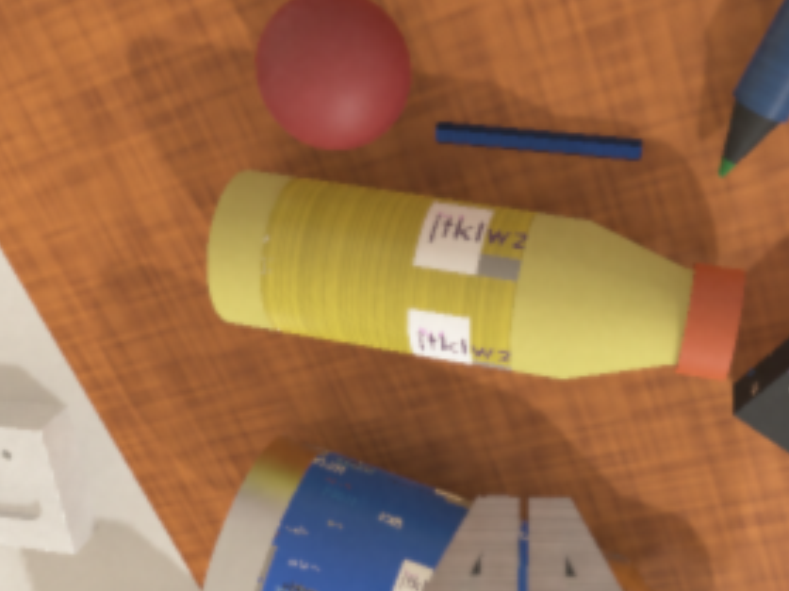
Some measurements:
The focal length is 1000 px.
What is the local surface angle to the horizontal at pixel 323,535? 55°
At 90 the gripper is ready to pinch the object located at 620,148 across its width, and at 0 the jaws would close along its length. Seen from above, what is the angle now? 2°
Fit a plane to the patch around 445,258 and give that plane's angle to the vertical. 51°
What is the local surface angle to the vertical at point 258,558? 57°
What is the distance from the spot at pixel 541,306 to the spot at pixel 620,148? 2.0 in
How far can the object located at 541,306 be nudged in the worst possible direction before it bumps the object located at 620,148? 0.6 in
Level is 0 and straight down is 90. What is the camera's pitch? 61°
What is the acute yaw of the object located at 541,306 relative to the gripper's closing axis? 5°
